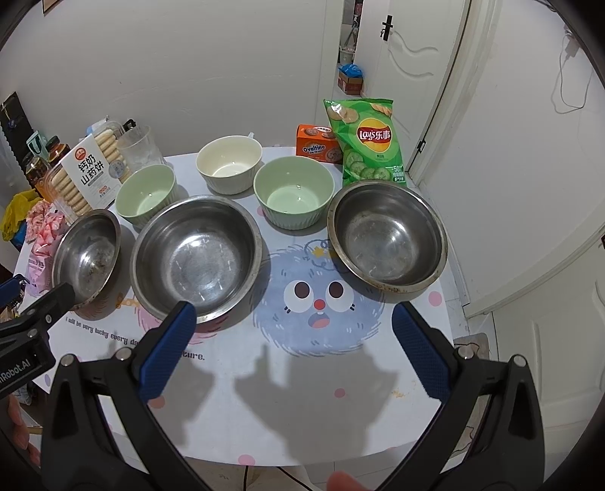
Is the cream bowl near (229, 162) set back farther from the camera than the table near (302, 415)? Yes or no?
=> yes
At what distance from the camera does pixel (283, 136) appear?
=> about 103 centimeters
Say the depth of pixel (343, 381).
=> about 23 centimeters
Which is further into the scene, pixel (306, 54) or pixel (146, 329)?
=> pixel (306, 54)
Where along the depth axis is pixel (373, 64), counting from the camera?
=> about 143 centimeters
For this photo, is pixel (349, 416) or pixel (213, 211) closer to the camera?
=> pixel (349, 416)
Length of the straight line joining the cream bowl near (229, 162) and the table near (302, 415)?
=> about 42 centimeters
